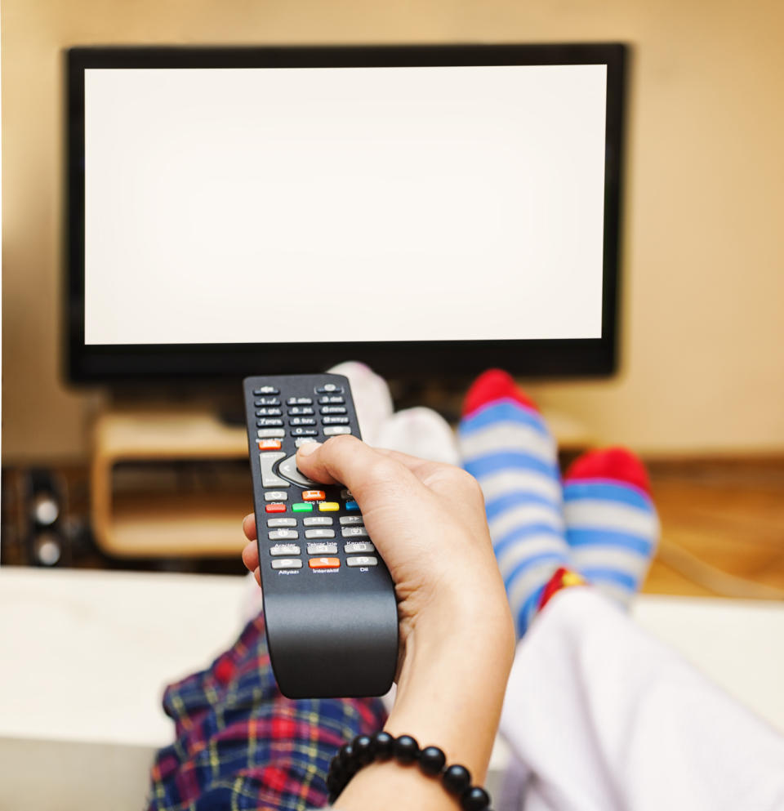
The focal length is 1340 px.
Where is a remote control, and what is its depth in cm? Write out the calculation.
Position in the image: (314, 548)
Edges: (282, 376), (344, 695)
Size in the image = sqrt((344 - 282)^2 + (695 - 376)^2) = 325 px
True size ≈ 14.0 cm
Depth = focal length * true size / size in the image = 1340 * 14.0 / 325 = 57.7 cm
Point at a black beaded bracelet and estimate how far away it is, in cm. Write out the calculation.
Position in the image: (405, 758)
Edges: (338, 753), (487, 792)
Size in the image = sqrt((487 - 338)^2 + (792 - 753)^2) = 154 px
True size ≈ 6.6 cm
Depth = focal length * true size / size in the image = 1340 * 6.6 / 154 = 57.4 cm
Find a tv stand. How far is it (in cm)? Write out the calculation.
Position in the image: (208, 465)
Edges: (94, 493), (576, 420)
Size in the image = sqrt((576 - 94)^2 + (493 - 420)^2) = 487 px
True size ≈ 91.7 cm
Depth = focal length * true size / size in the image = 1340 * 91.7 / 487 = 252.3 cm
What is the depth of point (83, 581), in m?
1.238
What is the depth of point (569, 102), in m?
0.560
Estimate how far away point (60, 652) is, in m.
1.117
